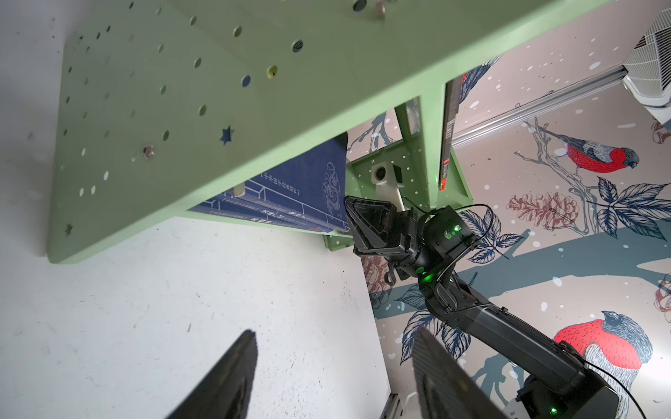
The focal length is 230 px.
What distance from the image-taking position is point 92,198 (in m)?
0.155

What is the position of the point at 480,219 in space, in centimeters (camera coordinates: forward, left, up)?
(79.0, -48.9, -4.7)

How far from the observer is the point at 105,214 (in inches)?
5.78

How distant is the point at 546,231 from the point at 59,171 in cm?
100.1

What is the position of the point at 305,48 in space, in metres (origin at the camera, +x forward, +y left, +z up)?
(0.102, 0.012, 0.063)

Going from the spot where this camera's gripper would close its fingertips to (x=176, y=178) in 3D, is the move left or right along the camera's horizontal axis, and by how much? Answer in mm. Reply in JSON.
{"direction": "left", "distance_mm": 83}

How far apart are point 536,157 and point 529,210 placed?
172mm

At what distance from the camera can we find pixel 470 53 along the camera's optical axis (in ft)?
0.253

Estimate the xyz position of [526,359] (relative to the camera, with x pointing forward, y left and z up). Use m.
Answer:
(0.348, -0.284, -0.215)

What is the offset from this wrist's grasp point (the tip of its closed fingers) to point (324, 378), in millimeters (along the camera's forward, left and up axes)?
(339, 18, -249)

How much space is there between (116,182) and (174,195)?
58mm

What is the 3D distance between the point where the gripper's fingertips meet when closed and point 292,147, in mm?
76

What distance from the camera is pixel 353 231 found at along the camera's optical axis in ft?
1.078

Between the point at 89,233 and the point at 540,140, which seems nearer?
the point at 89,233

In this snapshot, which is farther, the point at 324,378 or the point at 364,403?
the point at 364,403

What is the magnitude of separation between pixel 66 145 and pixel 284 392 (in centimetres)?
35.6

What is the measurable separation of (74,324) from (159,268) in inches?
2.72

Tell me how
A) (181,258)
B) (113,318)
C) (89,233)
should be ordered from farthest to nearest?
1. (181,258)
2. (113,318)
3. (89,233)

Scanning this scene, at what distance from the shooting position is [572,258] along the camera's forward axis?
0.667 meters

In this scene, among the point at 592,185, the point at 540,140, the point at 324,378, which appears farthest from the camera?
the point at 540,140

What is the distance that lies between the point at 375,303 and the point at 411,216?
63.2 cm

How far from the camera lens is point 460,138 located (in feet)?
2.855

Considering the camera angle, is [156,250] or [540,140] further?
[540,140]

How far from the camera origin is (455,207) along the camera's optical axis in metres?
0.520

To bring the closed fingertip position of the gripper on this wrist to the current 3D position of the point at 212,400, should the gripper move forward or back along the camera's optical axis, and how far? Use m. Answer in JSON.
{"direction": "back", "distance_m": 0.032}

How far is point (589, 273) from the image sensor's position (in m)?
0.645

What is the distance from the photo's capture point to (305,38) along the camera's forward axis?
102 mm
